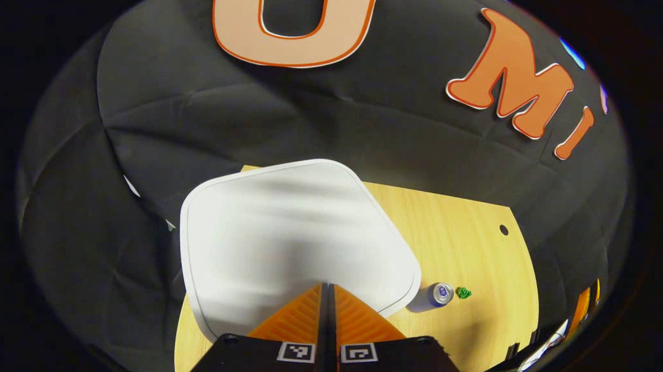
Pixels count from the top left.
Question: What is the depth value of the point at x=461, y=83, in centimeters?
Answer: approximately 30.8 cm

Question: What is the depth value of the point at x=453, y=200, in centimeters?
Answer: approximately 69.4 cm

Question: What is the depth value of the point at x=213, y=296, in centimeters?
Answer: approximately 13.5 cm

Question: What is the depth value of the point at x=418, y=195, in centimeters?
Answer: approximately 69.0 cm

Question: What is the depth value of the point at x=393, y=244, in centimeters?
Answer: approximately 20.9 cm

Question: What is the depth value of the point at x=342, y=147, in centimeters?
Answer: approximately 53.1 cm

